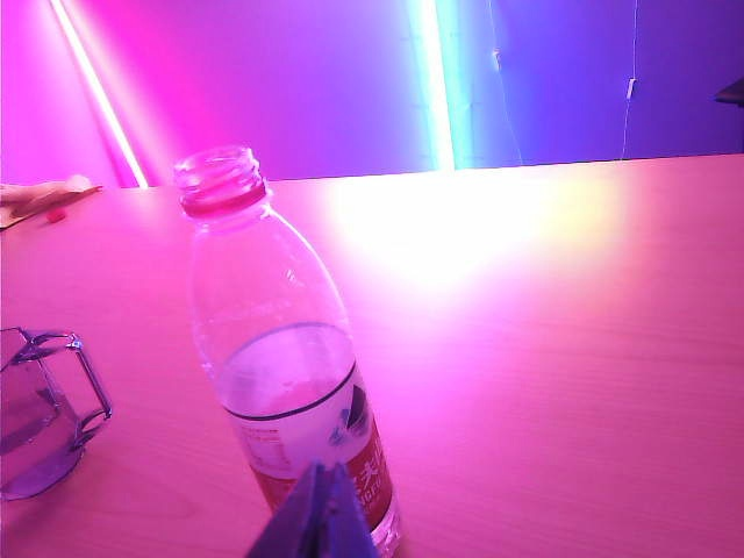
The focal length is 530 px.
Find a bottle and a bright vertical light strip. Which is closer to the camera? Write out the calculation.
Bottle: at (272, 340), depth ~ 20.5 cm
Bright vertical light strip: at (107, 109), depth ~ 256.6 cm
Compare the depths: 20.5 < 256.6
Closer: bottle
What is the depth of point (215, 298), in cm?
19.8
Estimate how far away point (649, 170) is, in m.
0.665
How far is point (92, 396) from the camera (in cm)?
48.1
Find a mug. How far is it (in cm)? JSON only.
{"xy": [44, 436], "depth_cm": 37.3}
